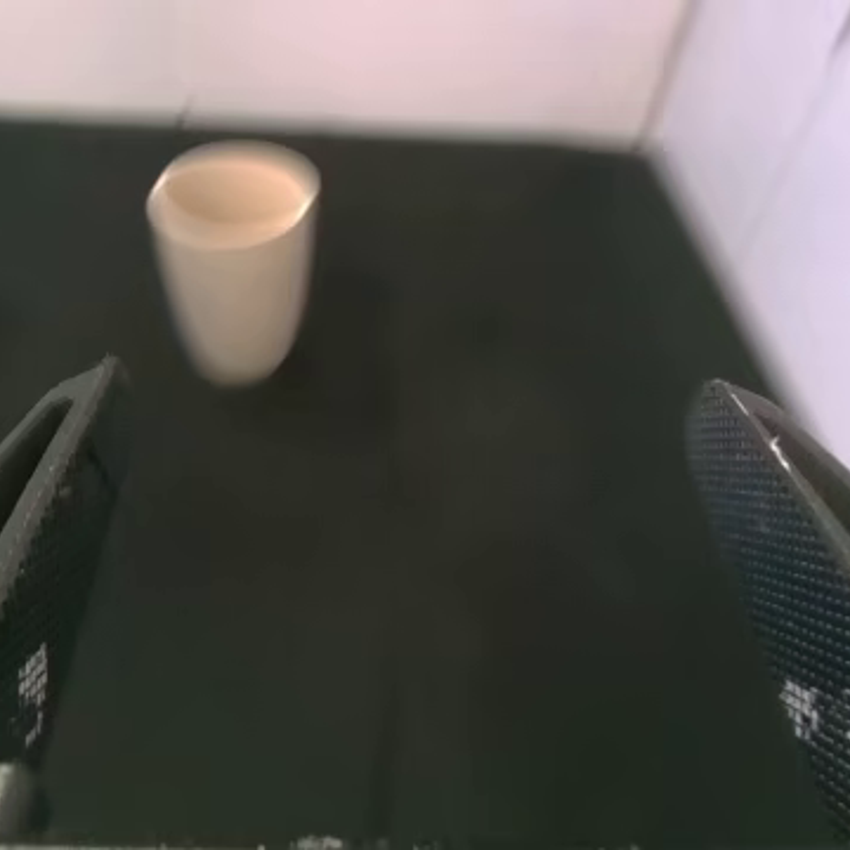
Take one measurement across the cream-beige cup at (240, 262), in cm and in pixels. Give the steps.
Physical size ≈ 7.7 cm
Edges: (156, 254), (309, 270)
Size in pixels = √((309 − 156)² + (270 − 254)²) = 154 px
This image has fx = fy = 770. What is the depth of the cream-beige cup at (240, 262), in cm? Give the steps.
Depth = focal length × physical size ÷ size in pixels = 770 × 7.7 ÷ 154 = 38.5 cm
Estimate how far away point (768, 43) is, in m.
0.491
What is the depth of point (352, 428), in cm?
42.2
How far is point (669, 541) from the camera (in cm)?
38.7
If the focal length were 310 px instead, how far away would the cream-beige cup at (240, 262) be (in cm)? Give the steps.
Depth = focal length × physical size ÷ size in pixels = 310 × 7.7 ÷ 154 = 15.5 cm
